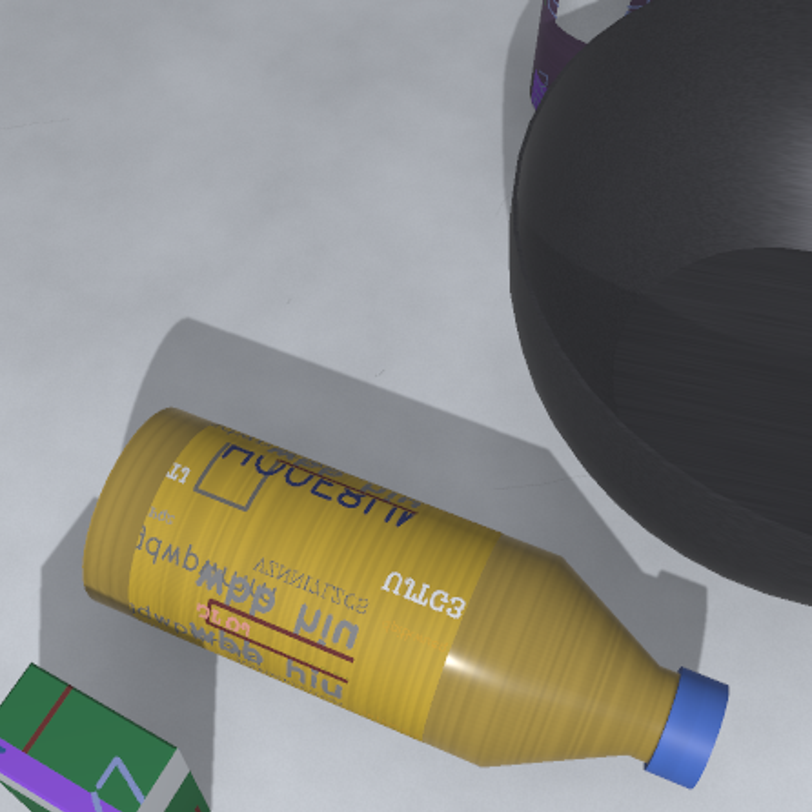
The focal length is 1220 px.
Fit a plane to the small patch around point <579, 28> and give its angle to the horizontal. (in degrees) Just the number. 90
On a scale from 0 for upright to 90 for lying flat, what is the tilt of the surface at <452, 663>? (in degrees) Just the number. 56
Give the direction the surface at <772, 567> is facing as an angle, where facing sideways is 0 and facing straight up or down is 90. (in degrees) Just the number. 6
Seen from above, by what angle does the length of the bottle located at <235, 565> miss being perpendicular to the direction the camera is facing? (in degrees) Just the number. 23
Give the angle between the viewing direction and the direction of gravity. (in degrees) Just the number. 31
